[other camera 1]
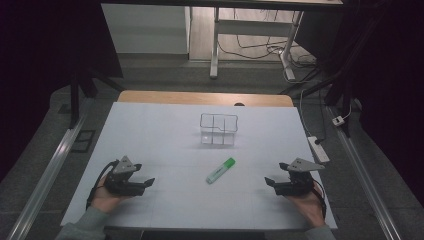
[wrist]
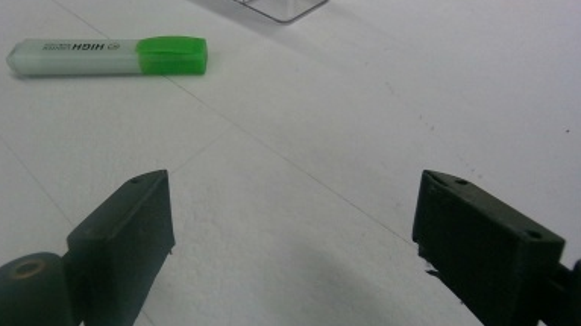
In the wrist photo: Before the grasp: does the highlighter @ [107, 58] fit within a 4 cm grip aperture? Yes.
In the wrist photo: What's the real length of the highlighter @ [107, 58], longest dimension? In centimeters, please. 12.1 cm.
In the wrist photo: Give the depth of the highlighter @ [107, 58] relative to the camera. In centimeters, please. 20.0 cm.
